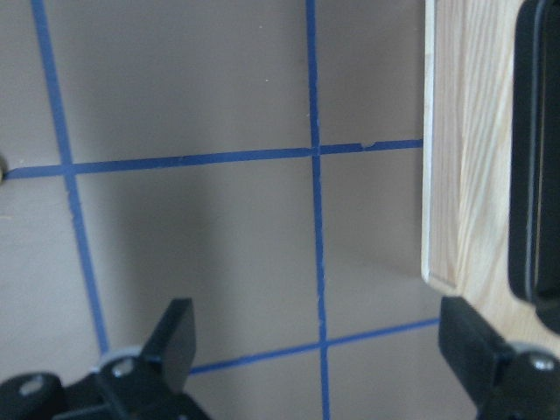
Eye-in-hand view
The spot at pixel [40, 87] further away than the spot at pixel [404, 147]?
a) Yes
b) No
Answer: b
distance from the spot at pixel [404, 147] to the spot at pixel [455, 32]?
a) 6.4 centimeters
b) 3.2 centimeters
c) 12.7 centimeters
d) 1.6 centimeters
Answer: c
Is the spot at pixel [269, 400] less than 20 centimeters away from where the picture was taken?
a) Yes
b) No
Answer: b
